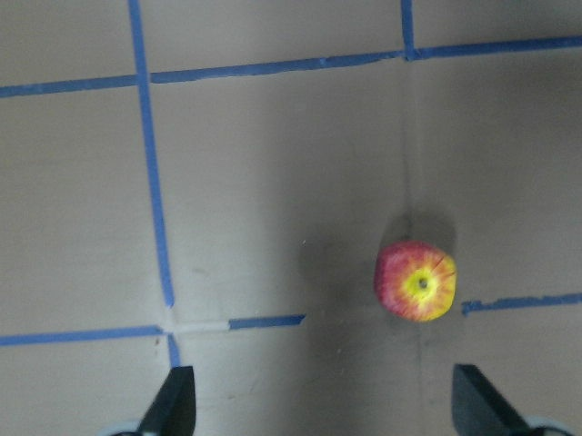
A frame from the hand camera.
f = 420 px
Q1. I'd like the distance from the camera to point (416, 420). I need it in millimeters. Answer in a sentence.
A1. From the lens, point (416, 420) is about 407 millimeters away.

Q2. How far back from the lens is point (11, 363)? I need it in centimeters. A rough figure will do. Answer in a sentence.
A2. From where the picture was taken, point (11, 363) is about 41 centimeters away.

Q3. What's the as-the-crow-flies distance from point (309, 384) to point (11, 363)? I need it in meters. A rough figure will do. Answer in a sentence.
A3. As the crow flies, point (309, 384) to point (11, 363) is 0.30 meters.

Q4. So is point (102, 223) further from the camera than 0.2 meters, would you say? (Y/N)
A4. Y

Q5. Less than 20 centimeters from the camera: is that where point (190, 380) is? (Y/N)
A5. Y

